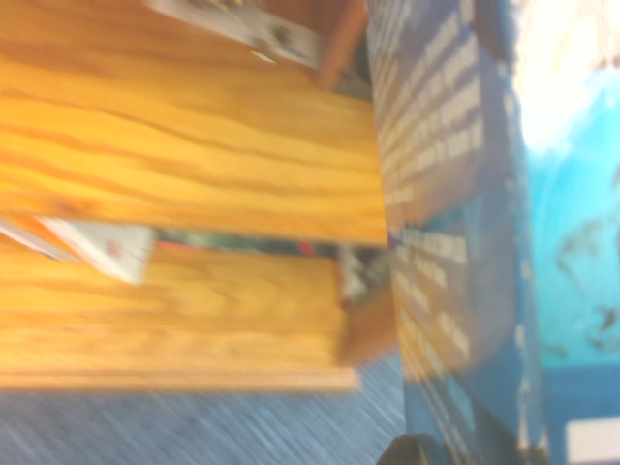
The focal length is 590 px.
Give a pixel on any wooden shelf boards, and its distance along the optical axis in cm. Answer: (194,145), 53.8 cm
